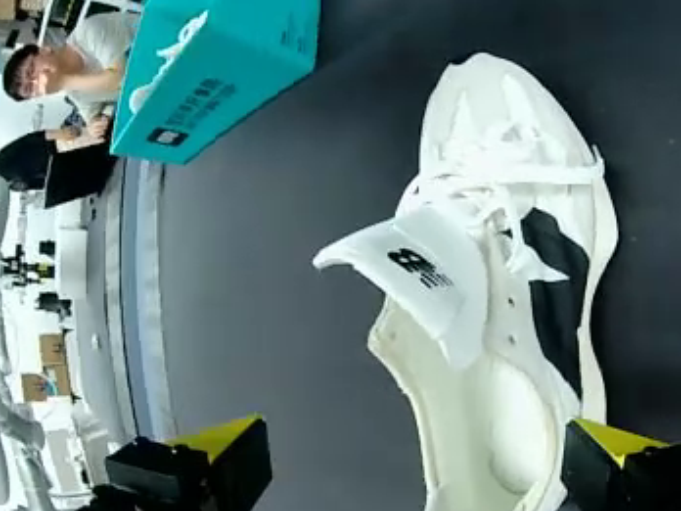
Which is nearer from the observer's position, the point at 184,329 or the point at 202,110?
the point at 202,110

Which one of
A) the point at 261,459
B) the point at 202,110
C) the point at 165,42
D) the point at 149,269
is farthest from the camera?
the point at 149,269

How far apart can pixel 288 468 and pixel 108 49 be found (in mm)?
1519

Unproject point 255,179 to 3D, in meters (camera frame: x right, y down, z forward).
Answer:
(-0.105, -0.092, 0.489)

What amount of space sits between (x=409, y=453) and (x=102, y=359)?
143.4 cm

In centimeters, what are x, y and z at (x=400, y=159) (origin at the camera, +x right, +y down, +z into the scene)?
(4.7, -7.8, 32.5)

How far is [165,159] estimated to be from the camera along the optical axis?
637 mm

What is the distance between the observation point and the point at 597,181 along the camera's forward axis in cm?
19.4

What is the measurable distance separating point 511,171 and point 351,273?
0.663 ft

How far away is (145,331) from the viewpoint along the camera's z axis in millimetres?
833

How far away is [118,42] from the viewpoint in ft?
4.025

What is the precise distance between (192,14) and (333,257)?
75.1cm

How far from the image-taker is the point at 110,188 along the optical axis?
4.082 feet

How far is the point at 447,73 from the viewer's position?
0.239m

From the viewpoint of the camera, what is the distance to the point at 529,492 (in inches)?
6.19

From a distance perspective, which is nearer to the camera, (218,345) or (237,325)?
(237,325)

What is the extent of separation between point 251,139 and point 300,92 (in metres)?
0.103

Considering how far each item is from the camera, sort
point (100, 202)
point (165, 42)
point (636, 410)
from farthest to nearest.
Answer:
point (100, 202) → point (165, 42) → point (636, 410)

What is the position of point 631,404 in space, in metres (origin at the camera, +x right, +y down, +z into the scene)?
(0.169, 0.089, 0.187)

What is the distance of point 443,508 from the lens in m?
0.173

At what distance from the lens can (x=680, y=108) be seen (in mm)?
169

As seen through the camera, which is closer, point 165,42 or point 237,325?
point 237,325

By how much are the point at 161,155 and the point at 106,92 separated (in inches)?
40.17
